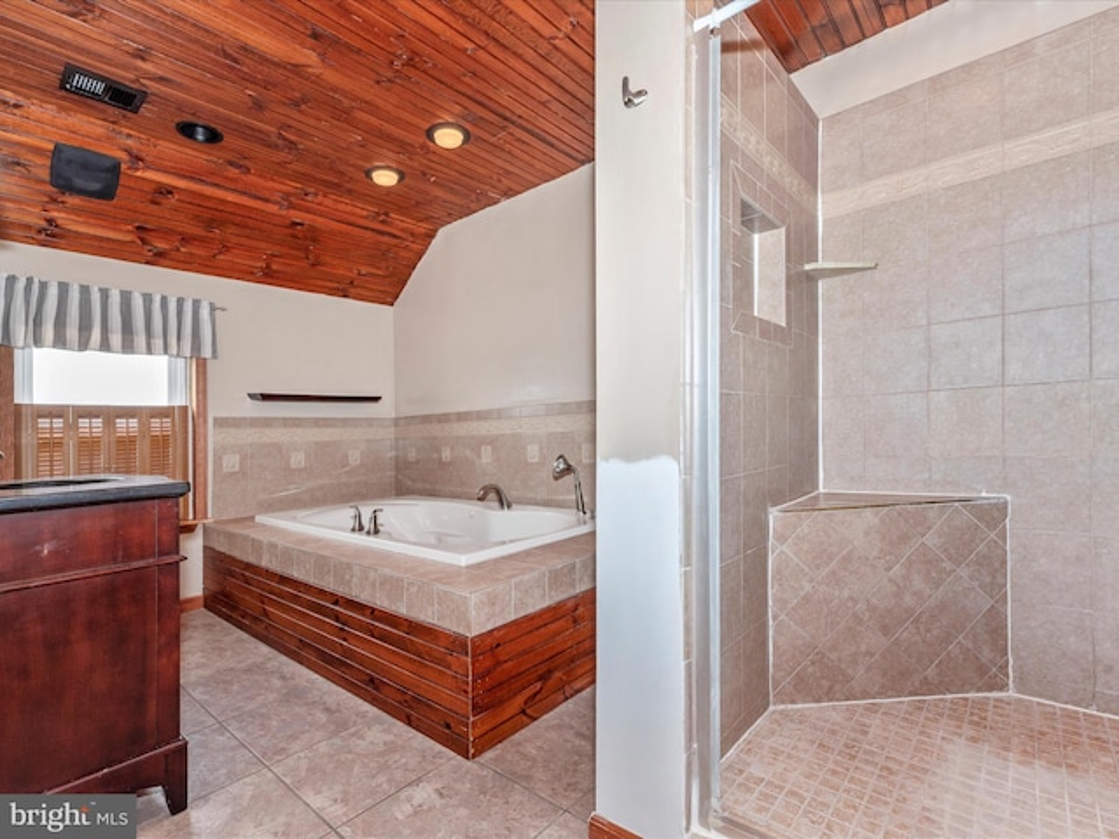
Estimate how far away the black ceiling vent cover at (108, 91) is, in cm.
225.4
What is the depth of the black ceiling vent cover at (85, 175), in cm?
261.1
